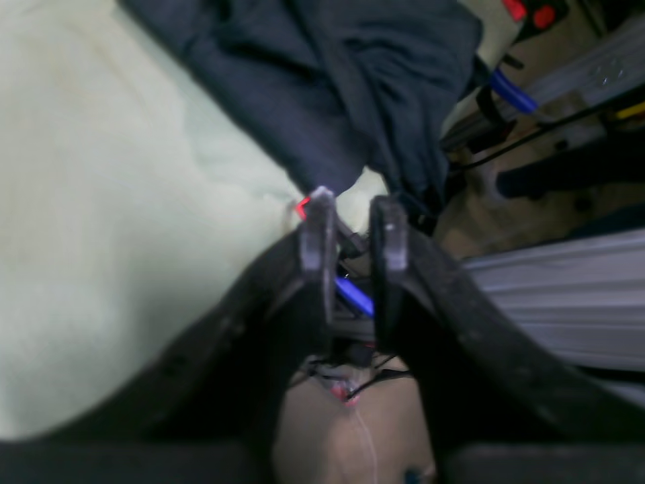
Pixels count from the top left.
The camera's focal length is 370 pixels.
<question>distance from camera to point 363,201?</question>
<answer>25.9 cm</answer>
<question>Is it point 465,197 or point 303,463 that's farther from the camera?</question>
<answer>Point 465,197</answer>
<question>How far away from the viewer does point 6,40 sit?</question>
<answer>18.7 cm</answer>
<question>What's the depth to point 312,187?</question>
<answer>22.8 cm</answer>
